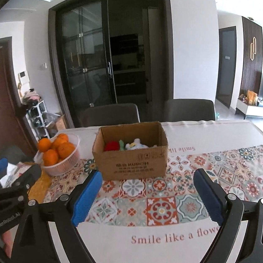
[request] Can you estimate how wide the open cardboard box at <132, 164> actually is?
[reply] 230 mm
[request] I want to know how far the open cardboard box at <132, 164> is from the camera.
[reply] 408 mm
